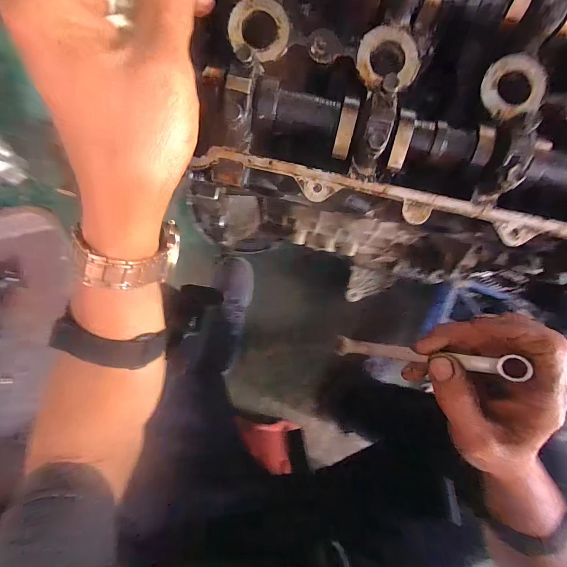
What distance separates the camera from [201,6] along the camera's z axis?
16.0 cm

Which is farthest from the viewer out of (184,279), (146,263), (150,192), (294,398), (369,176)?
(294,398)

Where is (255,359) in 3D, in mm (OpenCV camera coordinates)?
(-67, 185, 770)

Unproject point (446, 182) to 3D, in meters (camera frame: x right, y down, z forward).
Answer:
(0.116, -0.072, 0.225)

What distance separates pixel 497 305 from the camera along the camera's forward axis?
2.299 ft

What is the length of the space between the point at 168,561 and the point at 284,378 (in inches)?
18.38

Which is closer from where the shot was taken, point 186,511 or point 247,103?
point 247,103

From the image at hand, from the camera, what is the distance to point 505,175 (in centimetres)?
19.5

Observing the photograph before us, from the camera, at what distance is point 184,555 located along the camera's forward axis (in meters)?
0.342

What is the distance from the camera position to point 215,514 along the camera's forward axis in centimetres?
37.2

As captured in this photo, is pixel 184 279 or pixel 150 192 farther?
pixel 184 279

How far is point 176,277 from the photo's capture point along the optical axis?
63.1cm

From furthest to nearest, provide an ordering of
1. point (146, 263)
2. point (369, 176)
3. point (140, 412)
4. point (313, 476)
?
point (313, 476)
point (140, 412)
point (369, 176)
point (146, 263)

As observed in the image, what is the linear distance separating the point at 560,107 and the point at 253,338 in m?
0.665

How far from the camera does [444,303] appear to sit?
0.692m

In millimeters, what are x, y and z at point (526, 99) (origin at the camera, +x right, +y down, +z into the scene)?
(164, -124, 214)

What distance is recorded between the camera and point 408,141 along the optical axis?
7.87 inches

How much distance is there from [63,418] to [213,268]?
1.520 feet

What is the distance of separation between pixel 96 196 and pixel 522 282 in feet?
2.590

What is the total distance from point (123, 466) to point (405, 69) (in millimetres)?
358

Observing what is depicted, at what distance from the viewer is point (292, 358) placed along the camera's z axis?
0.802m

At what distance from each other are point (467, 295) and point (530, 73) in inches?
24.20
